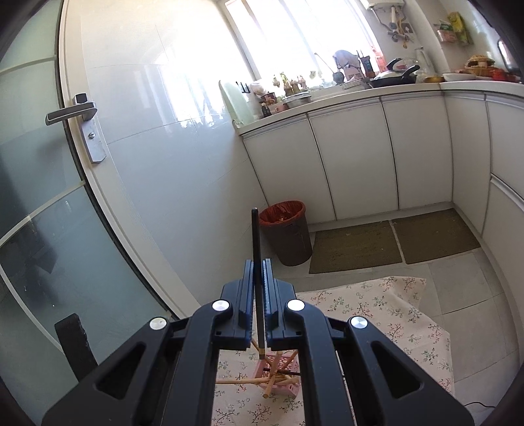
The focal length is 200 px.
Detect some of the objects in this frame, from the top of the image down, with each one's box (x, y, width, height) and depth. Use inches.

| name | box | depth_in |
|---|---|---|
| white kitchen cabinet | [309, 98, 89, 122] | 35.6 |
| white kitchen cabinet | [244, 115, 91, 108] | 43.6 |
| brown trash can | [259, 201, 53, 65] | 38.2 |
| green floor mat | [309, 221, 93, 53] | 38.3 |
| pink plastic basket | [253, 352, 48, 45] | 12.9 |

